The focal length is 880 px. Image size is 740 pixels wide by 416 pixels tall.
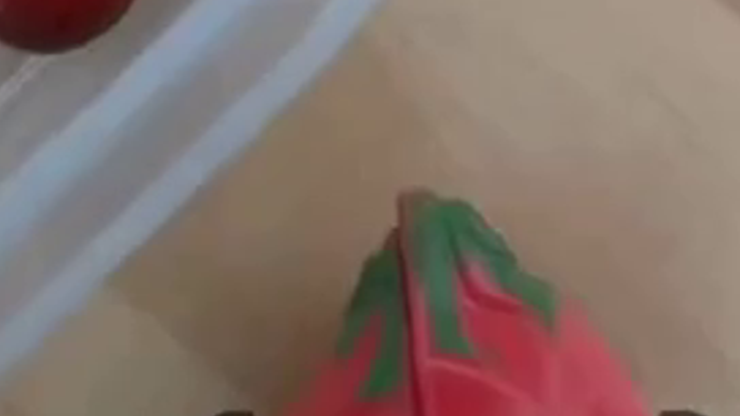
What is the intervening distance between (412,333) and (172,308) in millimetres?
41

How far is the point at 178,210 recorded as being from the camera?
4.28 inches

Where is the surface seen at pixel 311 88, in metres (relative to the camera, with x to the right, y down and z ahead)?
(-0.007, -0.014, 0.109)

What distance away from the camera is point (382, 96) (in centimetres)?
11.0

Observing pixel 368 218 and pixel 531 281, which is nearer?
pixel 531 281

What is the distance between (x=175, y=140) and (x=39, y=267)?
0.02 m

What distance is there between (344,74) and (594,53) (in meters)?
0.03

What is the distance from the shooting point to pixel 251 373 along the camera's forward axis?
112 millimetres

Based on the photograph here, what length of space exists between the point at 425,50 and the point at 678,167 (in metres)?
0.04

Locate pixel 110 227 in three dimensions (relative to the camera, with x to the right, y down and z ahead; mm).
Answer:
(-32, 2, 108)

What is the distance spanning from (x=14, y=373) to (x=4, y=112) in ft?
0.10

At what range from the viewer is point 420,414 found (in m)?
0.08

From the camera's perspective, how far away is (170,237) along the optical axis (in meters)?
0.11

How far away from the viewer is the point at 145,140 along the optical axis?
107 mm

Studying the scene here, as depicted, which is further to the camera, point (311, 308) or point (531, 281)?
point (311, 308)

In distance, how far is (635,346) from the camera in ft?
0.39

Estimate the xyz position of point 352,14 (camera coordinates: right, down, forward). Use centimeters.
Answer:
(-0.2, -2.3, 10.8)

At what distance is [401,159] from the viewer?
0.11 metres

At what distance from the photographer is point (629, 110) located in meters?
0.11

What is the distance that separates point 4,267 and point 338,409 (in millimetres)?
50
